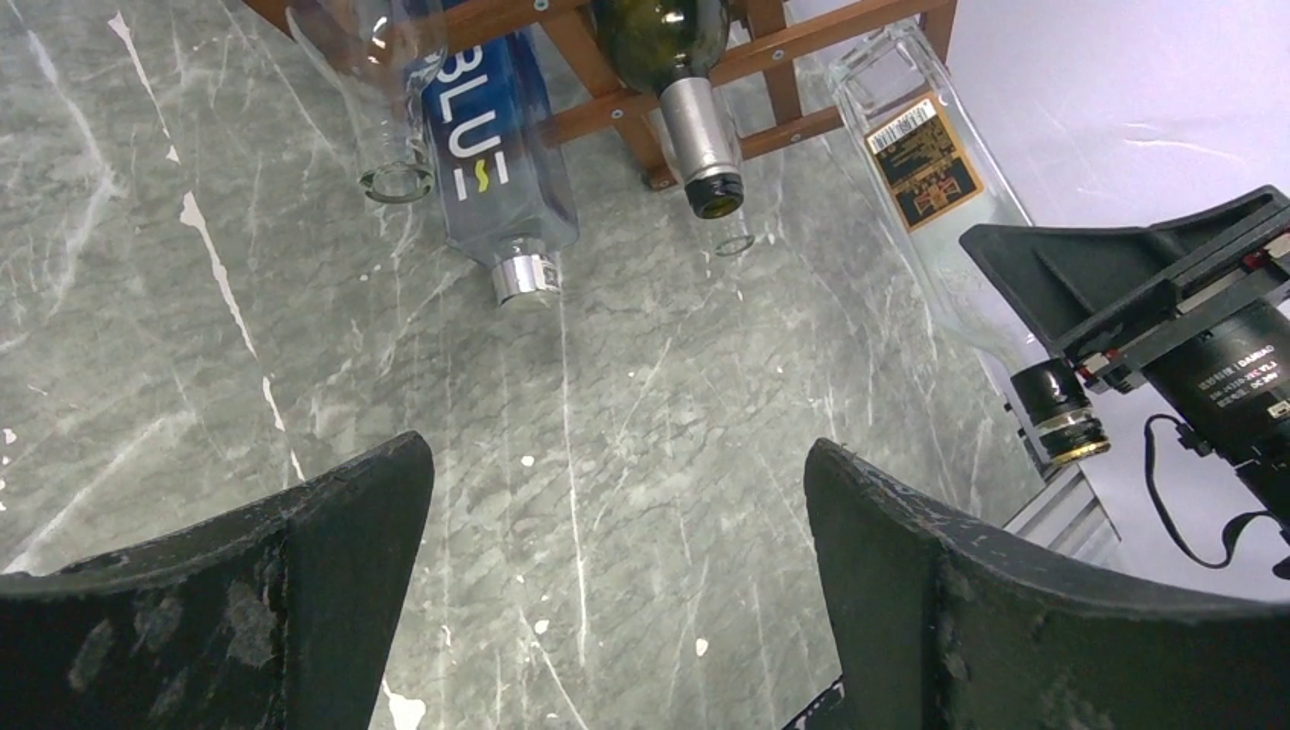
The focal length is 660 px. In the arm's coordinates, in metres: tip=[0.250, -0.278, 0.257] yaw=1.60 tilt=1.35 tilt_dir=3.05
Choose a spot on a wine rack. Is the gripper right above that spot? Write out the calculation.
Wine rack: at (624, 117)
Spot straight below the gripper: (407, 571)
Gap right in the image ~ 0.072 m
Gap up in the image ~ 0.272 m
Image right, in the arm's axes = (cos(yaw), sin(yaw)) = (cos(1.60), sin(1.60)) = (-0.029, 1.000)
Image up, in the arm's axes = (-sin(yaw), cos(yaw)) = (-1.000, -0.029)
Move = gap right * image right + gap up * image up = 0.072 * (-0.029, 1.000) + 0.272 * (-1.000, -0.029) = (-0.274, 0.064) m
Goal = tip + move = (0.250, -0.278) + (-0.274, 0.064) = (-0.024, -0.214) m
Distance to move = sqrt((-0.274)**2 + 0.064**2) = 0.281 m
Lined up (within 0.02 m)? 0.281 >= 0.02, so no
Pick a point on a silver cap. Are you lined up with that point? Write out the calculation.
Silver cap: at (525, 274)
Spot straight below the gripper: (407, 571)
Gap right in the image ~ 0.021 m
Gap up in the image ~ 0.141 m
Image right, in the arm's axes = (cos(yaw), sin(yaw)) = (cos(1.60), sin(1.60)) = (-0.029, 1.000)
Image up, in the arm's axes = (-sin(yaw), cos(yaw)) = (-1.000, -0.029)
Move = gap right * image right + gap up * image up = 0.021 * (-0.029, 1.000) + 0.141 * (-1.000, -0.029) = (-0.142, 0.017) m
Goal = tip + move = (0.250, -0.278) + (-0.142, 0.017) = (0.108, -0.261) m
Distance to move = sqrt((-0.142)**2 + 0.017**2) = 0.143 m
Lined up (within 0.02 m)? 0.143 >= 0.02, so no
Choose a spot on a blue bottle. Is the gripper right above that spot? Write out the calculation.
Blue bottle: at (504, 178)
Spot straight below the gripper: (407, 571)
Gap right in the image ~ -0.001 m
Gap up in the image ~ 0.182 m
Image right, in the arm's axes = (cos(yaw), sin(yaw)) = (cos(1.60), sin(1.60)) = (-0.029, 1.000)
Image up, in the arm's axes = (-sin(yaw), cos(yaw)) = (-1.000, -0.029)
Move = gap right * image right + gap up * image up = -0.001 * (-0.029, 1.000) + 0.182 * (-1.000, -0.029) = (-0.182, -0.006) m
Goal = tip + move = (0.250, -0.278) + (-0.182, -0.006) = (0.068, -0.284) m
Distance to move = sqrt((-0.182)**2 + (-0.006)**2) = 0.182 m
Lined up (within 0.02 m)? 0.182 >= 0.02, so no
